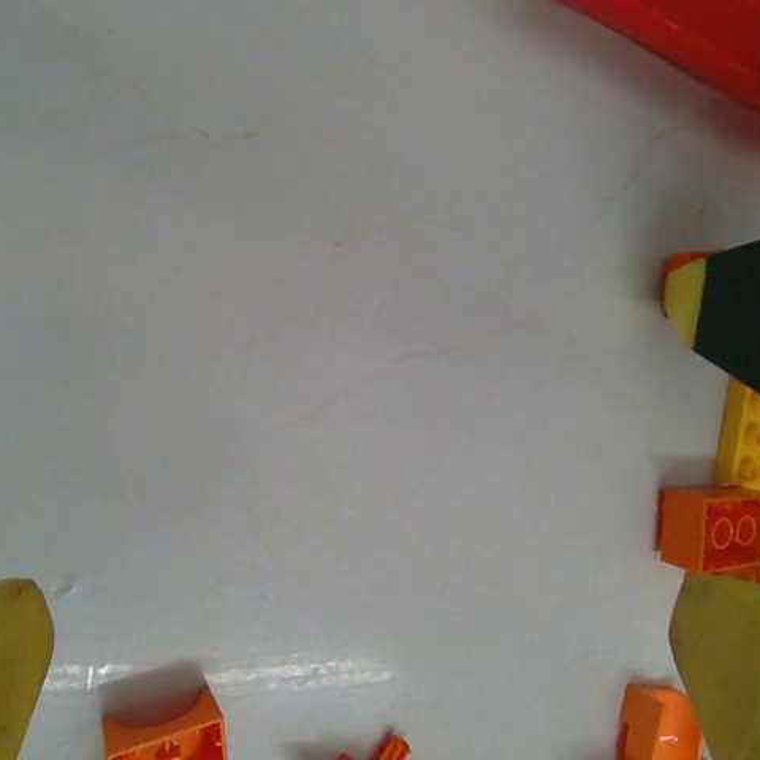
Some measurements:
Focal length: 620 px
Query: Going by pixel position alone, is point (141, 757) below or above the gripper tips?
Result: Below.
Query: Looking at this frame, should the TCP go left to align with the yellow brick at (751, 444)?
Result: No.
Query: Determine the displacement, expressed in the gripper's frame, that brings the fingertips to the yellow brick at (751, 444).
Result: Right: 18.1 cm, down: 7.7 cm, forward: 17.4 cm.
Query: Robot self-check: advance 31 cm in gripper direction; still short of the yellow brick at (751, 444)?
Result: No.
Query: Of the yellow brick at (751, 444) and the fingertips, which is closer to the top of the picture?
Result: The yellow brick at (751, 444).
